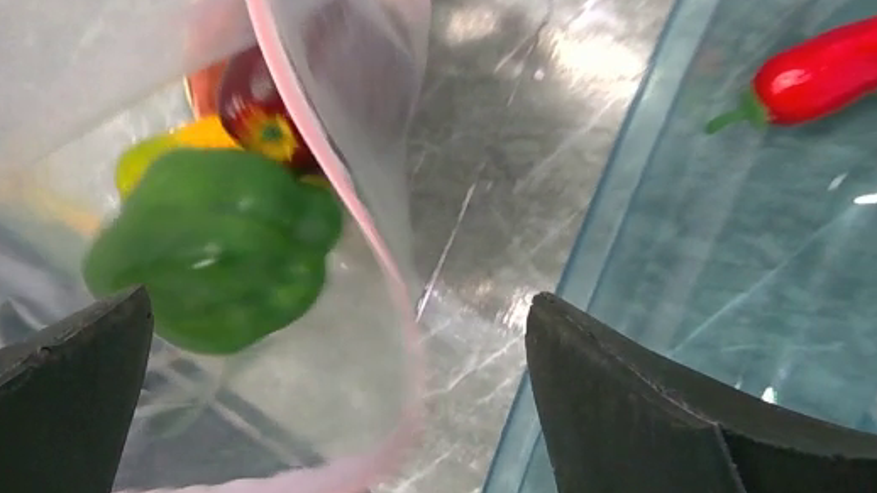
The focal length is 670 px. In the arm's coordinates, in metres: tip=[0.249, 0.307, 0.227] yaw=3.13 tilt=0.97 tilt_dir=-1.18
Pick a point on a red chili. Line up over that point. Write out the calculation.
Red chili: pixel (811, 80)
Going straight down, the gripper lands at: (562, 256)
Error right in the picture ≈ 0.102 m
Error up in the picture ≈ 0.072 m
Picture right, in the arm's axes = (cos(yaw), sin(yaw)) = (cos(3.13), sin(3.13)) = (-1.000, 0.012)
Picture up, in the arm's axes = (-sin(yaw), cos(yaw)) = (-0.012, -1.000)
Move = error right · picture right + error up · picture up = 0.102 · (-1.000, 0.012) + 0.072 · (-0.012, -1.000) = (-0.103, -0.071) m
New position = tip + move = (0.249, 0.307) + (-0.103, -0.071) = (0.146, 0.236) m
Length of the move = √((-0.103)² + (-0.071)²) = 0.125 m
Lined up before moving (within 0.02 m)? 0.125 ≥ 0.02, so no
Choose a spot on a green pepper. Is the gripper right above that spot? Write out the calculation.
Green pepper: pixel (226, 238)
Going straight down, the gripper lands at: (562, 256)
Error right in the picture ≈ -0.062 m
Error up in the picture ≈ 0.013 m
Picture right, in the arm's axes = (cos(yaw), sin(yaw)) = (cos(3.13), sin(3.13)) = (-1.000, 0.012)
Picture up, in the arm's axes = (-sin(yaw), cos(yaw)) = (-0.012, -1.000)
Move = error right · picture right + error up · picture up = -0.062 · (-1.000, 0.012) + 0.013 · (-0.012, -1.000) = (0.062, -0.014) m
New position = tip + move = (0.249, 0.307) + (0.062, -0.014) = (0.311, 0.293) m
Length of the move = √(0.062² + (-0.014)²) = 0.064 m
Lined up (within 0.02 m)? 0.064 ≥ 0.02, so no
